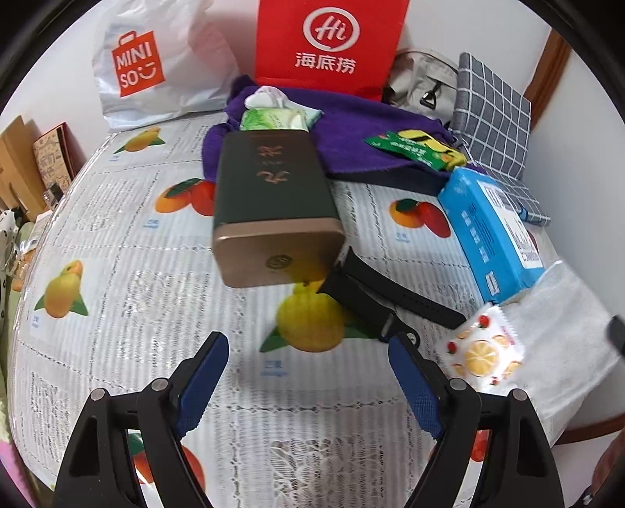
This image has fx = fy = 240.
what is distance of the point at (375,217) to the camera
About 232 mm

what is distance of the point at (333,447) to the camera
About 128 mm

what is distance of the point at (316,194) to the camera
About 146 mm

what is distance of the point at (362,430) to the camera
About 136 mm

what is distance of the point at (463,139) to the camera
About 306 mm

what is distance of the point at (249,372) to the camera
About 145 mm

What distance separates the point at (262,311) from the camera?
About 169 mm

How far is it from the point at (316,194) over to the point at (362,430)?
About 161 mm

